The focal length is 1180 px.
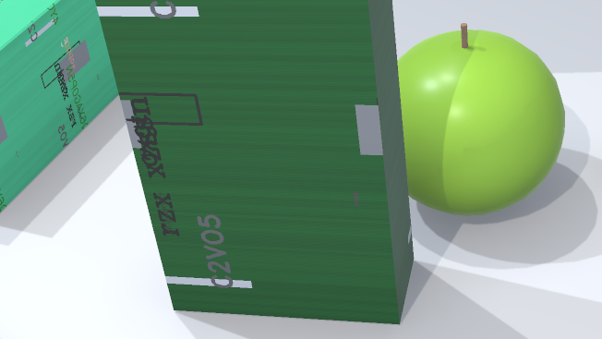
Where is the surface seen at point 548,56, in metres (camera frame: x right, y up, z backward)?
(0.126, 0.057, -0.600)

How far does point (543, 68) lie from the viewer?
479mm

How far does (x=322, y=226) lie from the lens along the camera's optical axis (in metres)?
0.435

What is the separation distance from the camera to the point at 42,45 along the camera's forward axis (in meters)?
0.556

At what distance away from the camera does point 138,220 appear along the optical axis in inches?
20.92

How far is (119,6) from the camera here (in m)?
0.396

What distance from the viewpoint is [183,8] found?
0.391 metres

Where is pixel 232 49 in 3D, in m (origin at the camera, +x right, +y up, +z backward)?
(-0.023, 0.040, -0.396)

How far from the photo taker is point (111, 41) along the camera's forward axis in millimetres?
405

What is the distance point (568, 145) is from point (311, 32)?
195 millimetres

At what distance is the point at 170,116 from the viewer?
41.9cm

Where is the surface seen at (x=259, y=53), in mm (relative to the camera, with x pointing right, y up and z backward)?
(-14, 39, -395)

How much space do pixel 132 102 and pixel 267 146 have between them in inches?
1.97

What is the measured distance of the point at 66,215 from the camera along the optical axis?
21.29 inches
